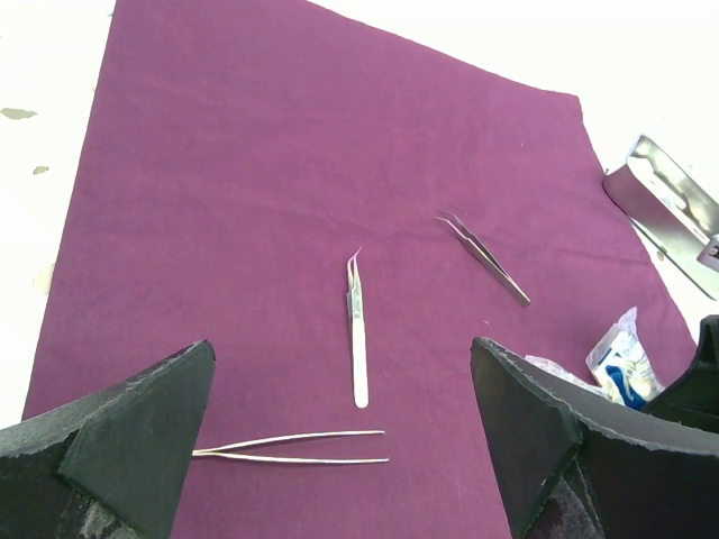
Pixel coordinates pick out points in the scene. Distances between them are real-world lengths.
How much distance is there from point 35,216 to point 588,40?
75.8 centimetres

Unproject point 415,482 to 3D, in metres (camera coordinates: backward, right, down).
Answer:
(-0.274, 0.030, 0.132)

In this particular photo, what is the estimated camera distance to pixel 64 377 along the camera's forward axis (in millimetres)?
222

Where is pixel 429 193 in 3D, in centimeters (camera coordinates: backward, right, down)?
(-42.0, 6.0, -7.6)

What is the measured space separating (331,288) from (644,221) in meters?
0.47

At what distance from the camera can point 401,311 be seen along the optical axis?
1.103ft

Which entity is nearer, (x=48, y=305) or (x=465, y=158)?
(x=48, y=305)

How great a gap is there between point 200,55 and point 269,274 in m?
0.22

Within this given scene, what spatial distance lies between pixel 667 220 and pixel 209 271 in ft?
1.82

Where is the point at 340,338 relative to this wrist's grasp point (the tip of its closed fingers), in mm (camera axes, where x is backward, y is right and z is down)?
(-154, -10, 21)

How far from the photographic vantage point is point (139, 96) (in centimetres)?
32.9

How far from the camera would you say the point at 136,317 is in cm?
25.1

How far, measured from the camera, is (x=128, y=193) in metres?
0.29

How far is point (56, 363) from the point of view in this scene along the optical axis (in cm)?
22.3

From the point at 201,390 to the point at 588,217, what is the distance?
0.52 meters

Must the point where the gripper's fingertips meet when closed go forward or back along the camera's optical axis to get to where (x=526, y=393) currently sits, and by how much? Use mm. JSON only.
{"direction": "back", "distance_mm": 49}

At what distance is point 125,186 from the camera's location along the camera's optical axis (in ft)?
0.94

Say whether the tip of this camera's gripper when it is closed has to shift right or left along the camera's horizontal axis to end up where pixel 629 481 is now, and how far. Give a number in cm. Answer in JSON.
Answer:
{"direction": "right", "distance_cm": 4.6}

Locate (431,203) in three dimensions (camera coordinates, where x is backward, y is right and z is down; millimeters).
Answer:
(-414, 61, -66)

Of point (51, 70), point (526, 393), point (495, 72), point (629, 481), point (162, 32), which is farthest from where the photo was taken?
point (495, 72)

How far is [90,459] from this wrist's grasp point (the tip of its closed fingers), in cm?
8.1

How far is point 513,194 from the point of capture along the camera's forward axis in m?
0.48

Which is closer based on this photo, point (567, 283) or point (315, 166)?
point (315, 166)

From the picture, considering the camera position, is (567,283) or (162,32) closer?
(162,32)

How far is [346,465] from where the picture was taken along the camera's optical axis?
261 millimetres

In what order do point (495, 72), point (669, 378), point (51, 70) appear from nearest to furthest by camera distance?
1. point (51, 70)
2. point (669, 378)
3. point (495, 72)

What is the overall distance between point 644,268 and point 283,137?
0.45 metres
